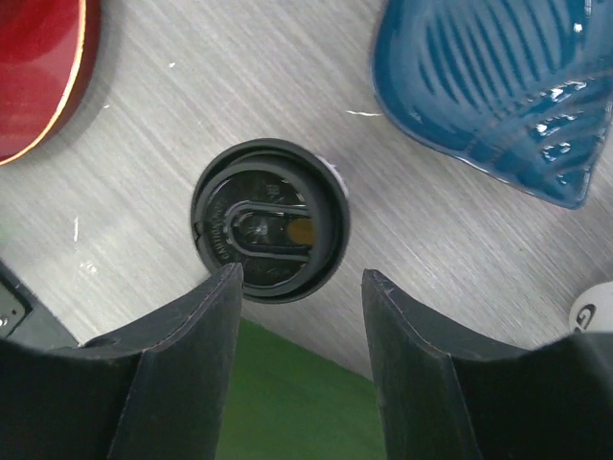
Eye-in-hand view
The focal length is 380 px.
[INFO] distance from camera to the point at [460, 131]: 0.248 metres
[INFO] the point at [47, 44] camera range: 0.311 metres
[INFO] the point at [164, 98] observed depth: 0.309 metres
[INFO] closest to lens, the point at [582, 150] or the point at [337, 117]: the point at [582, 150]
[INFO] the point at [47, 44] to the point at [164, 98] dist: 0.109 metres
